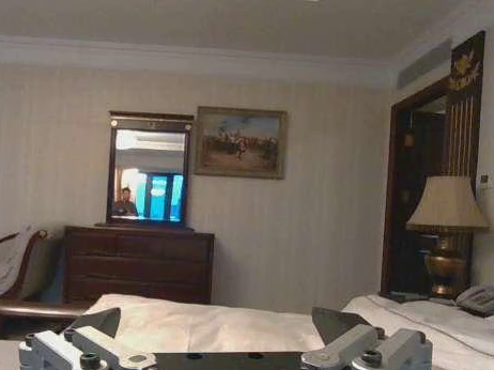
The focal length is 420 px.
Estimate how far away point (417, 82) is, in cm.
334.6
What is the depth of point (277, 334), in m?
1.383
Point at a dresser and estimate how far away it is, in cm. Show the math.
Pixel: (165, 264)
Edge pixels: (66, 264), (212, 265)
Size in the image = √((212 - 66)² + (265 - 264)²) = 146 px
Actual size ≈ 112.0 cm
Depth = focal length · actual size / size in the image = 420 · 112.0 / 146 = 322.2 cm
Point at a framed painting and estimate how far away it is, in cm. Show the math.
Pixel: (238, 141)
Edge pixels: (196, 139), (285, 145)
Size in the image = √((285 - 196)² + (145 - 139)²) = 89 px
Actual size ≈ 78.9 cm
Depth = focal length · actual size / size in the image = 420 · 78.9 / 89 = 372.3 cm
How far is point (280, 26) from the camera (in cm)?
320.3
